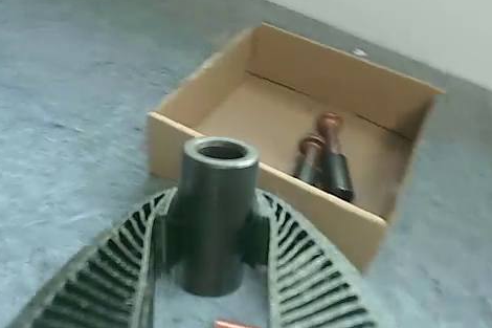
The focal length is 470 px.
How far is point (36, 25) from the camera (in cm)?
45.5
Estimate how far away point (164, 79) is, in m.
0.41
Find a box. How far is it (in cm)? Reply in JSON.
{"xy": [262, 90], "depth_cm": 40.5}
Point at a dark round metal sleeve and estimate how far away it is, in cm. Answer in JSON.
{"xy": [215, 195], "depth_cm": 10.3}
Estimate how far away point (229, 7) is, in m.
0.53
